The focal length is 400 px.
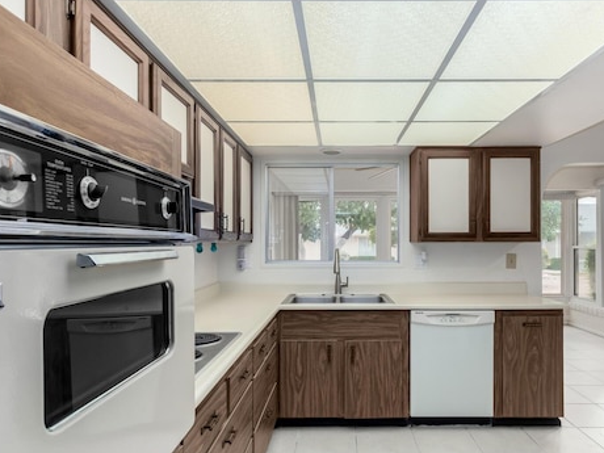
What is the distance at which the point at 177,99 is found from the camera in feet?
6.34

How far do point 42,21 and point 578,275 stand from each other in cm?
673

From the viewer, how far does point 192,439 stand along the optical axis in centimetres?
114

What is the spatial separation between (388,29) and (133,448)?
4.85ft

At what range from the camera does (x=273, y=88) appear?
209cm

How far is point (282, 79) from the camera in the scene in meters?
1.97

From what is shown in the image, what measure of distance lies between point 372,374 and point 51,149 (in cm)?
267

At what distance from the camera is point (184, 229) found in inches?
36.0

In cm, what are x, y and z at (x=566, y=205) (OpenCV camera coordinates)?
(404, -32, 584)

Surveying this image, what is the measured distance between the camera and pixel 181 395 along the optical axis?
88 centimetres

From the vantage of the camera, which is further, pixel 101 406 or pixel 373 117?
pixel 373 117

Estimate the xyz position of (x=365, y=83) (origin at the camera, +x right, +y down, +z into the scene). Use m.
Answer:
(0.31, -0.69, 1.97)

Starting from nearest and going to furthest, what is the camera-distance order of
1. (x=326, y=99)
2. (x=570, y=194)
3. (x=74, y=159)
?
(x=74, y=159), (x=326, y=99), (x=570, y=194)

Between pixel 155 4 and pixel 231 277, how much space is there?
8.27 ft

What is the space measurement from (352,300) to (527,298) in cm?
141

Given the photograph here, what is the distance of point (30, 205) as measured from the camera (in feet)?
1.54

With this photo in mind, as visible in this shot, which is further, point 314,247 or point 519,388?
point 314,247

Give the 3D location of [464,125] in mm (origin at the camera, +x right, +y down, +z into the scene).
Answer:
(1080, -670, 2619)

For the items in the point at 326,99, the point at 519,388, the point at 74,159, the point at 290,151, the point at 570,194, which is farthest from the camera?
the point at 570,194

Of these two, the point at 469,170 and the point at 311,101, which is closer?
the point at 311,101

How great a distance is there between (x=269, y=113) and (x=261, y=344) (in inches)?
53.2

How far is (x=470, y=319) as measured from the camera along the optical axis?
2750mm

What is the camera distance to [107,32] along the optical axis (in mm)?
1366
